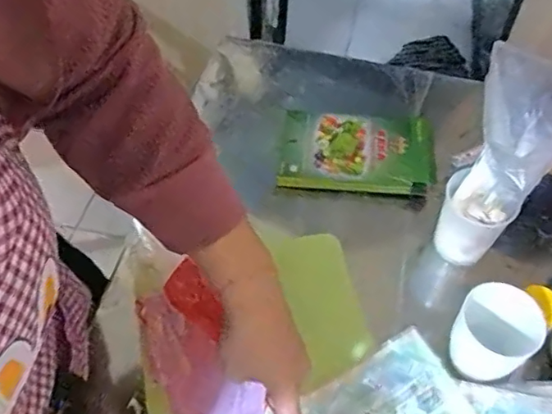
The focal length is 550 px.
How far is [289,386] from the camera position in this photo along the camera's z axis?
1.359 feet

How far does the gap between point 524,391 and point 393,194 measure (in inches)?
11.05

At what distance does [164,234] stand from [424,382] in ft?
1.015

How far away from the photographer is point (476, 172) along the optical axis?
58.6 cm

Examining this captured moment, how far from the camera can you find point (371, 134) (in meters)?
0.718

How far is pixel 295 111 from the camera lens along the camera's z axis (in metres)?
0.744

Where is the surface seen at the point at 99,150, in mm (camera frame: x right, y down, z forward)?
(-112, -36, 361)

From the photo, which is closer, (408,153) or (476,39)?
(408,153)

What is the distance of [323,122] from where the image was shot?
2.399 feet

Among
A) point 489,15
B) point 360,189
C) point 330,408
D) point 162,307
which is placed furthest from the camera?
point 489,15

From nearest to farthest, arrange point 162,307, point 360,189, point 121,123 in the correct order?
point 121,123, point 162,307, point 360,189

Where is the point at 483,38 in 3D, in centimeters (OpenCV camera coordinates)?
(81.2, -65.8, 211.8)

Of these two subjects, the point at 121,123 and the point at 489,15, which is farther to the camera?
the point at 489,15

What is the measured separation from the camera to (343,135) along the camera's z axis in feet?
2.356

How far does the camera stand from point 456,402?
52.4 centimetres

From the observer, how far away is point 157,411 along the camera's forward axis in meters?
0.529

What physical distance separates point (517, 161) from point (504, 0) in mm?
1900

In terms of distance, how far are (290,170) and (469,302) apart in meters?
0.276

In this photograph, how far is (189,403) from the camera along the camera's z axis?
0.538m

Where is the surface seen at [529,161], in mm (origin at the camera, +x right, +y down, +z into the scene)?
(207, -38, 438)

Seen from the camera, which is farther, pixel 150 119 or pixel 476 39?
pixel 476 39

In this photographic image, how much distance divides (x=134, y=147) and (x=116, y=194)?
0.129ft

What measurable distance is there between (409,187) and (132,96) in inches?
16.52
